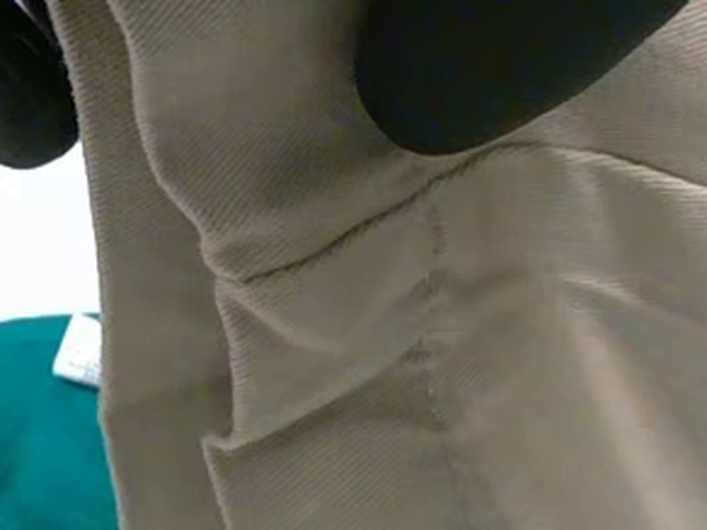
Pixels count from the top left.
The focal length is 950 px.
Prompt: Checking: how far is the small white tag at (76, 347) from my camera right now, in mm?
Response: 371

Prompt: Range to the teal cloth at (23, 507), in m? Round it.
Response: 0.32

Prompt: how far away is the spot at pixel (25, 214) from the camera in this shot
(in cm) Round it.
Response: 53

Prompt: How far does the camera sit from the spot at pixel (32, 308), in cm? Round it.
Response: 46

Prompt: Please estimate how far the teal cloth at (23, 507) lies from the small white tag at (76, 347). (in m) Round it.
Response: 0.07

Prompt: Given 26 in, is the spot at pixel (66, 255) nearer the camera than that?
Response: Yes

